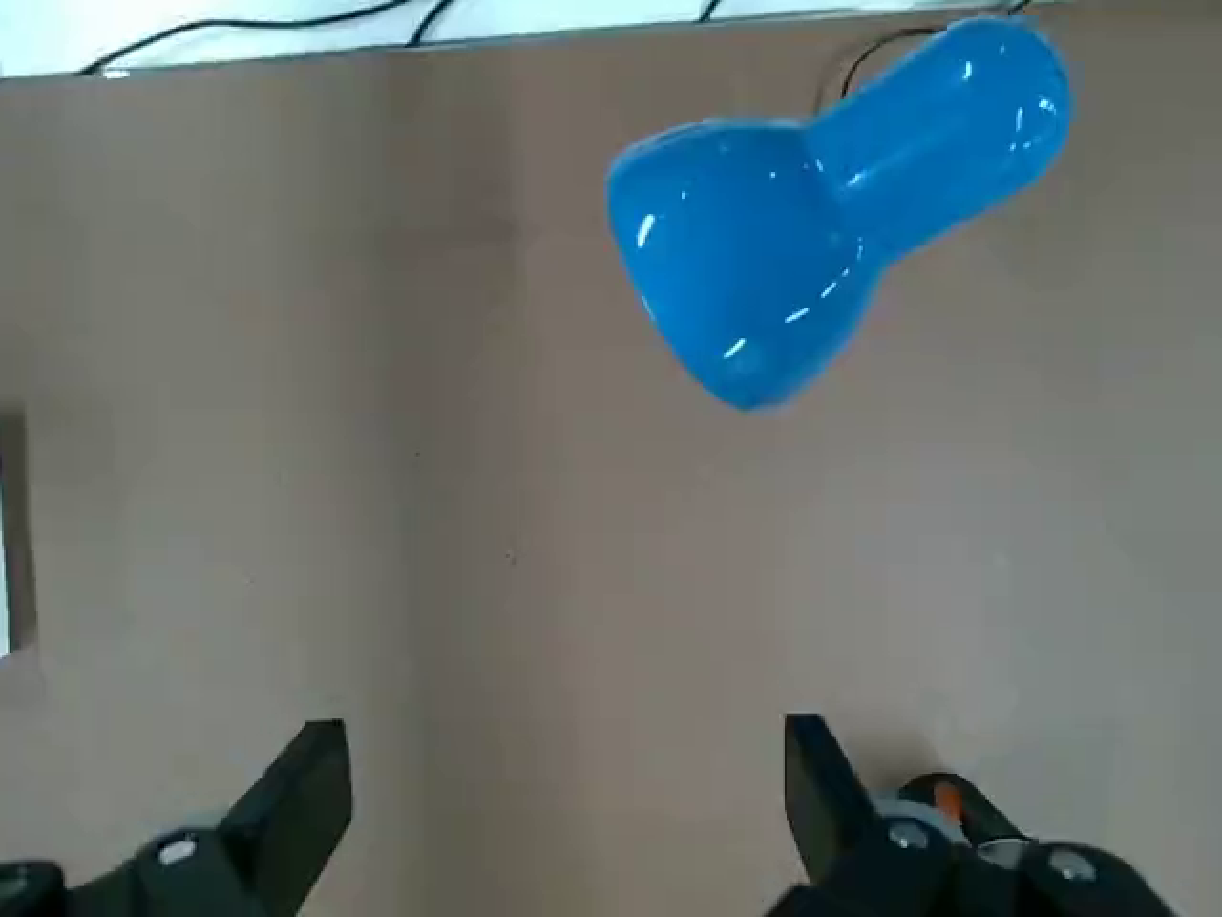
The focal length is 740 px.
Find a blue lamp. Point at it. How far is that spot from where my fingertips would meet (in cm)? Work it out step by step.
Where the fingertips would meet: pixel (573, 721), depth: about 15.6 cm
Blue lamp: pixel (757, 230), depth: about 22.8 cm
Forward = object depth - fingertip depth = 22.8 - 15.6 = 7.2 cm
Right of the fingertips: about 5.3 cm
Down from the fingertips: about -12.6 cm
Straight-line distance = sqrt(forward^2 + right^2 + down^2) = sqrt(7.2^2 + 5.3^2 + (-12.6)^2) = 15.4 cm
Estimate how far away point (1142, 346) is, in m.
0.55
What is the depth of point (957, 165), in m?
0.22
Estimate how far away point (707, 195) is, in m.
0.23
